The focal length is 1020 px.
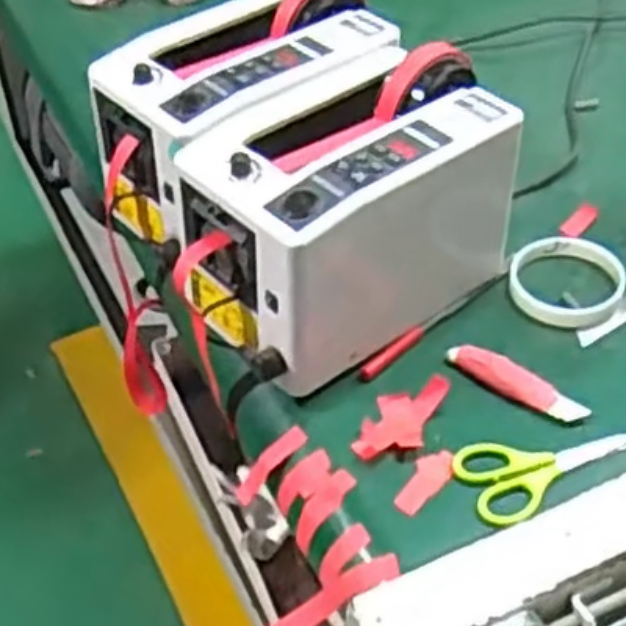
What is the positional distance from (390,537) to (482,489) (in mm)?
69

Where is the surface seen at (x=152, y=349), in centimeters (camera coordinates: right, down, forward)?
(-17.5, 4.0, 110.5)

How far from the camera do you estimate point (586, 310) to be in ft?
2.507

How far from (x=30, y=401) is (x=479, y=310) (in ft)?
3.601

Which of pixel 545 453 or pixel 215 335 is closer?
pixel 545 453

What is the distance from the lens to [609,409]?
27.36 inches

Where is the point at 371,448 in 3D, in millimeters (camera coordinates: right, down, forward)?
(38, 89, 670)

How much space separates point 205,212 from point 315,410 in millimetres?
154

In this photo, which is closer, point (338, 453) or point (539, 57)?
point (338, 453)

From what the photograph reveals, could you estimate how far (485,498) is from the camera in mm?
646

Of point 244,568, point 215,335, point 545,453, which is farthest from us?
point 244,568

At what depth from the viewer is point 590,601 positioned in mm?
606

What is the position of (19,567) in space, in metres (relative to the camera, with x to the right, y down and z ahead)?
(-0.425, 0.369, 1.459)

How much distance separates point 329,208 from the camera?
62.9 cm

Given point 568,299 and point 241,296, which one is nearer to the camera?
point 241,296

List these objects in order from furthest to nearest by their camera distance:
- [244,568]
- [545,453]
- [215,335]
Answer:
[244,568], [215,335], [545,453]

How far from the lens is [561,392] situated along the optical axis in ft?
2.324

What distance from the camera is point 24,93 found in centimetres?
144.1

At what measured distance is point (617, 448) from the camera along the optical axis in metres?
0.669

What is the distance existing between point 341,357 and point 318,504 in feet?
0.341

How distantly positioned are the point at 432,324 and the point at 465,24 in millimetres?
519

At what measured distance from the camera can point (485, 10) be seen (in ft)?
3.799

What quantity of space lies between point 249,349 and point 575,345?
23.6 centimetres
